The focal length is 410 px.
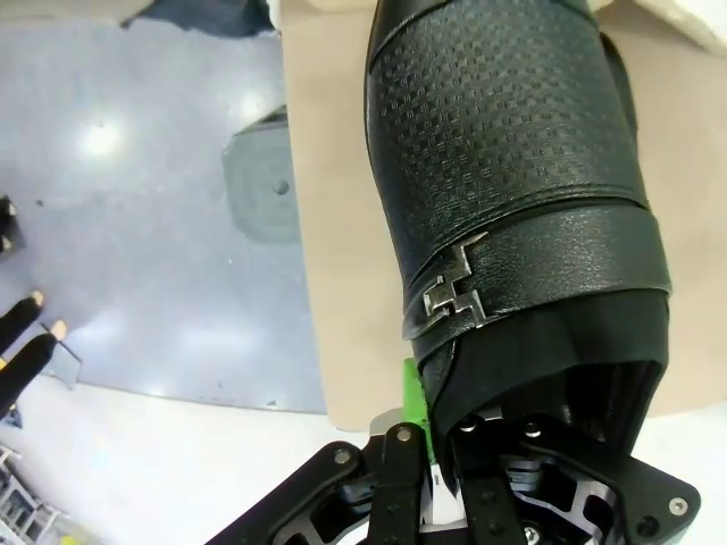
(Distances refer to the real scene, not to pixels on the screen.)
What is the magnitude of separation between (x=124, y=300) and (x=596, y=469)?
190.1 cm

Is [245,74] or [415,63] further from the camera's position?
[245,74]

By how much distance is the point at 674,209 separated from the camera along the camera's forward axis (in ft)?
1.111

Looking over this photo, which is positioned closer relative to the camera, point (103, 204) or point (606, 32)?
point (606, 32)

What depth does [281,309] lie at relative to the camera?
1.520m

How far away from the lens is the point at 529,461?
0.307 ft

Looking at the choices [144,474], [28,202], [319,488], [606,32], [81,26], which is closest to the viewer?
[319,488]

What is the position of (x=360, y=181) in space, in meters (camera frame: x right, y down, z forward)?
(-0.004, -0.089, 0.368)

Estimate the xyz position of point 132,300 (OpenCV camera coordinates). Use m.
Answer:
(-1.019, 0.093, 1.606)

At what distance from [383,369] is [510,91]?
38.5cm

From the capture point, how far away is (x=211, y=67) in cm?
114.9

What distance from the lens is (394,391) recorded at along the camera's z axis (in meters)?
0.466

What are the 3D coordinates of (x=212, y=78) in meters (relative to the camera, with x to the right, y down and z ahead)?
(-0.494, -0.648, 1.166)

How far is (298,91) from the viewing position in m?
0.338

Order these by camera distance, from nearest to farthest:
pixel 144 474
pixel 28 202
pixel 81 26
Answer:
pixel 81 26, pixel 28 202, pixel 144 474

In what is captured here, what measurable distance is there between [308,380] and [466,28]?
1.653m

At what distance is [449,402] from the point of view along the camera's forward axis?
110 millimetres

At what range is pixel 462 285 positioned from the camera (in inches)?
4.13

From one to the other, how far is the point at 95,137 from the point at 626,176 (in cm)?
170.9

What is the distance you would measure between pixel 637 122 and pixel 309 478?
15.54 inches

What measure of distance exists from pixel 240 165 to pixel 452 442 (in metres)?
0.881

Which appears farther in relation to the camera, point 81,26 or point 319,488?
point 81,26

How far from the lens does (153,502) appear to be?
2.369 metres
